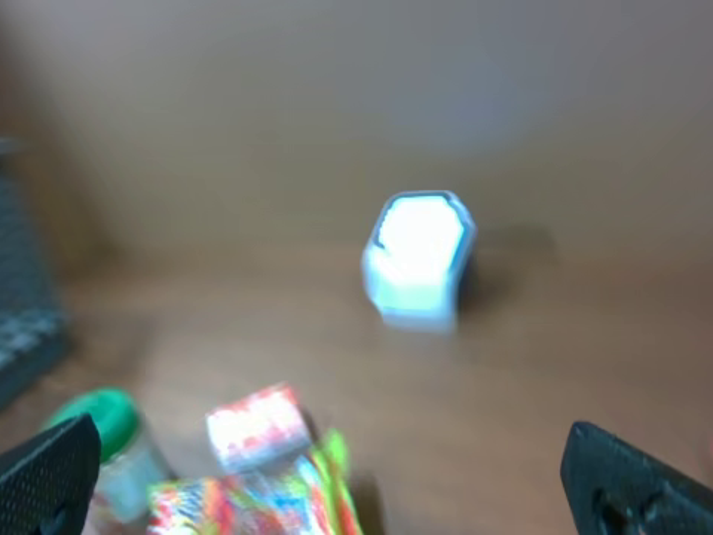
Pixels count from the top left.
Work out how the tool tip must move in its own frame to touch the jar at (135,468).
0.148 m left / 0.217 m down / 0.191 m forward.
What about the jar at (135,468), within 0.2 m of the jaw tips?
No.
